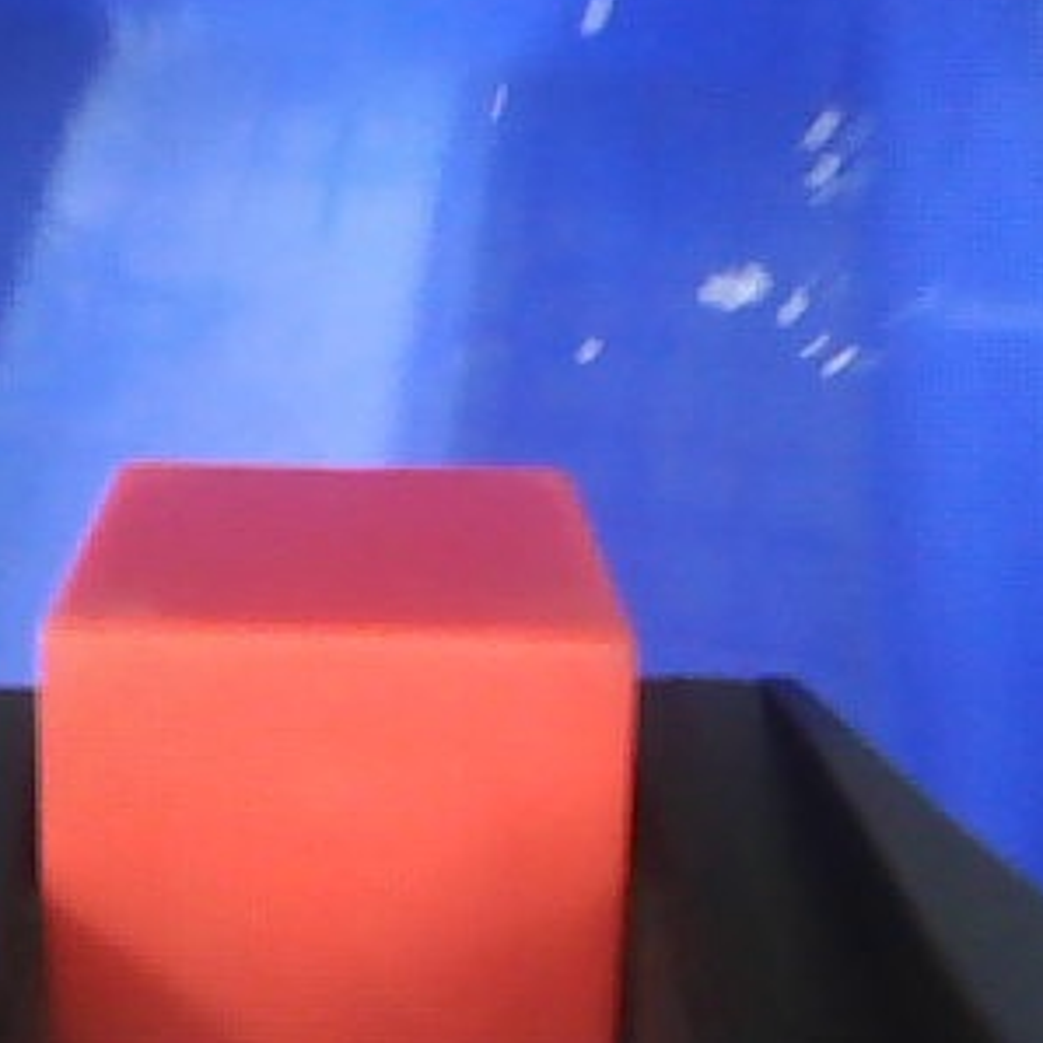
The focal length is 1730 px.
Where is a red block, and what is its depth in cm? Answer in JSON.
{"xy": [337, 817], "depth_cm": 9.9}
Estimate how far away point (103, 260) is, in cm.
51.7
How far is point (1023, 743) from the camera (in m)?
0.318
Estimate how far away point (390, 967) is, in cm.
10.2
